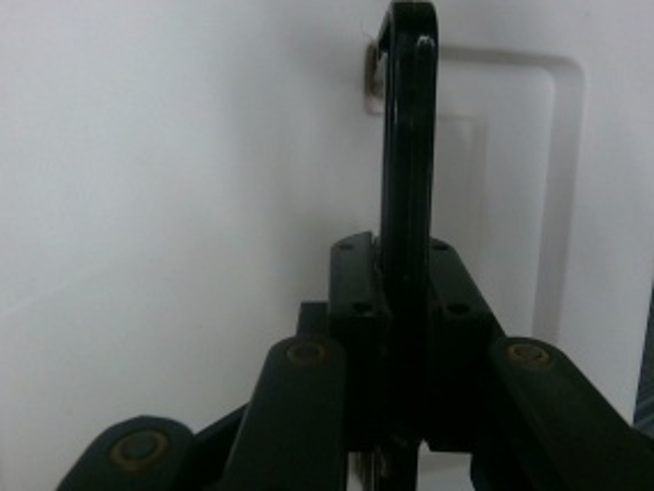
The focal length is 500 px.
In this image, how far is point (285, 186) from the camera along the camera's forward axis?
18.5cm

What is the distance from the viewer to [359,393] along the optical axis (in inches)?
3.14

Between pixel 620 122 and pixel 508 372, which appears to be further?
pixel 620 122

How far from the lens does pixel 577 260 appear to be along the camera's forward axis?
0.676ft

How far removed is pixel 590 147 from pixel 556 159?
0.014 meters

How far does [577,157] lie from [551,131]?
1.4 cm

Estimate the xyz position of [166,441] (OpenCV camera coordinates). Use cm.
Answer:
(-1.9, 2.4, 6.1)

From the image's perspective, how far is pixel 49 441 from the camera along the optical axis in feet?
0.616

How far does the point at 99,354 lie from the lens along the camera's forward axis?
18.5 centimetres

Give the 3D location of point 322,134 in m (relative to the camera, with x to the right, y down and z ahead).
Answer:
(-0.001, -0.041, 0.184)

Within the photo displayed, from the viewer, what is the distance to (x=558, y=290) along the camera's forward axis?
0.681 feet

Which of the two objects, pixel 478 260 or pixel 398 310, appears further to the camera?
pixel 478 260

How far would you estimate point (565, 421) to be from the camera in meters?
0.059

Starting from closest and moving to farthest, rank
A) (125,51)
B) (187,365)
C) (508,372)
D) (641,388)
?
1. (508,372)
2. (125,51)
3. (187,365)
4. (641,388)

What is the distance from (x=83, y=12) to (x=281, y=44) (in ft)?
0.214

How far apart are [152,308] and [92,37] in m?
0.095

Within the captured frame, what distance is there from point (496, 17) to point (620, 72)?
0.057m

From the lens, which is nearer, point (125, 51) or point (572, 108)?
point (125, 51)

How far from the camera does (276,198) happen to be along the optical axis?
0.609ft

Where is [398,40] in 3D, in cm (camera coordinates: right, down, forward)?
(1.1, -3.2, 7.8)

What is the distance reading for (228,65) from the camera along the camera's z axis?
6.94 inches

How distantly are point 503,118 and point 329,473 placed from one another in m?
0.177

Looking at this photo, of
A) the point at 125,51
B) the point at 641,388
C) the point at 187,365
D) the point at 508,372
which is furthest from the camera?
the point at 641,388
